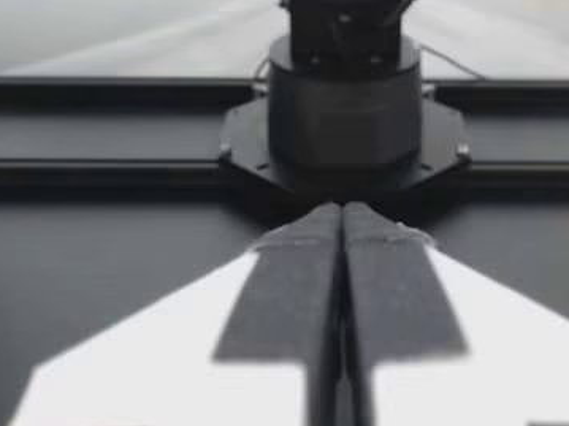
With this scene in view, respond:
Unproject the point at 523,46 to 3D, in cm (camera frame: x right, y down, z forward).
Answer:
(23.8, -16.6, 99.2)

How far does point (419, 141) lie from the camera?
747 mm

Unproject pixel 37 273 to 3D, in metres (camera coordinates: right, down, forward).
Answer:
(-0.163, 0.040, 0.681)

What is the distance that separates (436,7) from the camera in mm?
979

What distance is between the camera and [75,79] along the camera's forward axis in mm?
921

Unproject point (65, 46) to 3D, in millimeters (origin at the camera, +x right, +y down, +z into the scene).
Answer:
(-214, -164, 1005)

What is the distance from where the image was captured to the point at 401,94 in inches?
27.53

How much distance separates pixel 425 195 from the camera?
0.734 m

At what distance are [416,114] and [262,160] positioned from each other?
0.384 feet

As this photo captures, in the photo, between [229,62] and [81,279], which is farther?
[229,62]

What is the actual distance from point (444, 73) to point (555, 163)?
0.825 ft

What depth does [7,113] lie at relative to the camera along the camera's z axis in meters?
0.901

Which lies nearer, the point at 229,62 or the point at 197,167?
the point at 197,167

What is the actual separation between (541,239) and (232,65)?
1.378 feet

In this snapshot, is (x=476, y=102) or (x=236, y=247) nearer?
(x=236, y=247)

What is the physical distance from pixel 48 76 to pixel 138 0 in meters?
0.120

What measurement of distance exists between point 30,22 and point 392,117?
1.475 ft

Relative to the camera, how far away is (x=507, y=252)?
2.257 feet

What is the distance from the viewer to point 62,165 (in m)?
0.776

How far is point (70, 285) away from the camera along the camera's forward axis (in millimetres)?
666

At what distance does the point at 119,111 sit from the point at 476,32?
357mm
